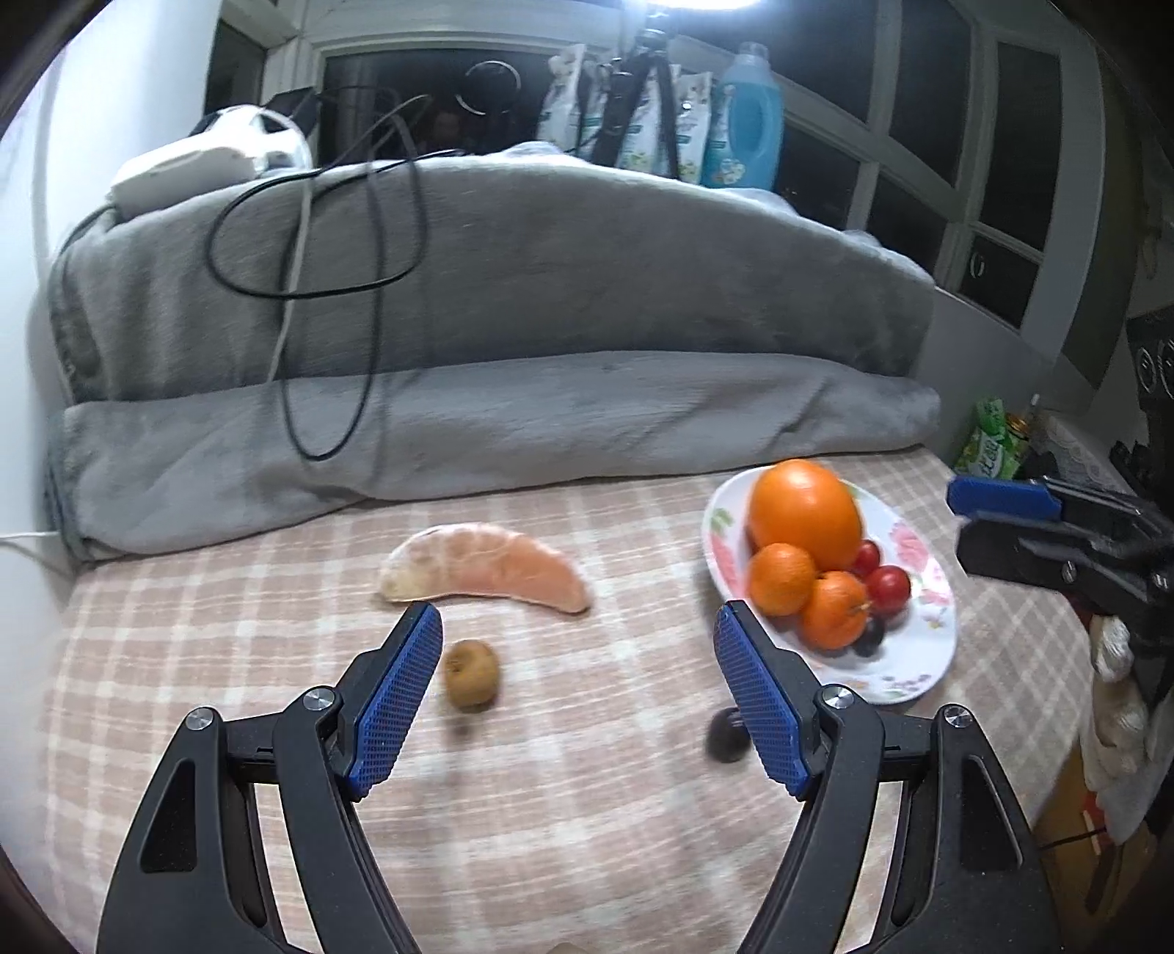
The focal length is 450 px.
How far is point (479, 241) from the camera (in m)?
0.236
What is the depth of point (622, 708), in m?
0.188
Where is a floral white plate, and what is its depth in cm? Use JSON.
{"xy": [915, 654], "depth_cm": 19.2}
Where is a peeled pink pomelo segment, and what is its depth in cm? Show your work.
Pixel: (450, 558)
Edge pixels: (484, 595), (489, 524)
Span in the image = sqrt((489 - 484)^2 + (595 - 524)^2) = 71 px
True span ≈ 3.7 cm
Depth = focal length * true span / span in the image = 450 * 3.7 / 71 = 23.5 cm
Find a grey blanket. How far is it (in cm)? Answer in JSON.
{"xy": [202, 468], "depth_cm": 20.8}
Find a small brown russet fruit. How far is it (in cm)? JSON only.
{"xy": [470, 664], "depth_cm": 17.1}
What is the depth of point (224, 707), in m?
0.146
